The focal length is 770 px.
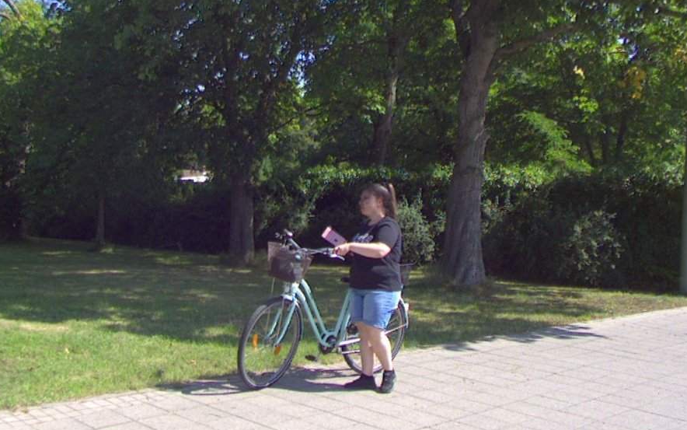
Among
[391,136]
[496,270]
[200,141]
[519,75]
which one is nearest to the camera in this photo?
[200,141]

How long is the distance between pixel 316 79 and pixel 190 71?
752 centimetres

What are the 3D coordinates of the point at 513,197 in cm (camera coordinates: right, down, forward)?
(353, -35, 1730)

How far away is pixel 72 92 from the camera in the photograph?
15.7 metres

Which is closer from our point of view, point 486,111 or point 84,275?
point 84,275

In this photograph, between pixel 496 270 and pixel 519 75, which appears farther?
pixel 519 75

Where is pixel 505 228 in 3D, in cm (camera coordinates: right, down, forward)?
(360, 30, 1839)

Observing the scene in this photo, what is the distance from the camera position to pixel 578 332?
951 centimetres

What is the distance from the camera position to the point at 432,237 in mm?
13504

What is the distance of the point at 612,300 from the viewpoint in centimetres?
1333

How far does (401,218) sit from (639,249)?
511cm

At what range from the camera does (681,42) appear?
1526 centimetres

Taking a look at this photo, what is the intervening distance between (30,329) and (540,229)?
456 inches

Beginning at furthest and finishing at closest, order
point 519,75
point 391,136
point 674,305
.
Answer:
point 391,136 → point 519,75 → point 674,305

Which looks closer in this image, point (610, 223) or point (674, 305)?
point (674, 305)

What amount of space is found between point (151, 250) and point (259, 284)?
17819 mm

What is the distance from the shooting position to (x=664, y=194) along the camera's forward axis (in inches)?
631

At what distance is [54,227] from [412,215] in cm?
1634

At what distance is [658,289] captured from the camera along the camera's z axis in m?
15.4

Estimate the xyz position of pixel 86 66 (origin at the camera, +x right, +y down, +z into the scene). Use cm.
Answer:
(-548, -307, 1592)

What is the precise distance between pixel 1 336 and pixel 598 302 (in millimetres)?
9367

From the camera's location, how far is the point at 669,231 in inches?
636

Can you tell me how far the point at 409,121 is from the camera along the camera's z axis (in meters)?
32.8
